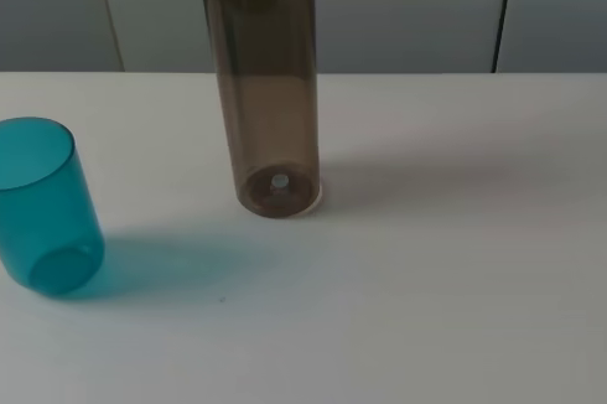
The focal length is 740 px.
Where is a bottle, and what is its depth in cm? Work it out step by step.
Location: (263, 105)
Edge pixels: (221, 103), (316, 100)
Span in pixels = √((316 - 221)² + (103 - 100)²) = 95 px
Real span ≈ 6.1 cm
Distance = focal length × real span / span in pixels = 740 × 6.1 / 95 = 47.5 cm
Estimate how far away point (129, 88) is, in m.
0.646
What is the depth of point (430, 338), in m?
0.459
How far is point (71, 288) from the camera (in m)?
0.488
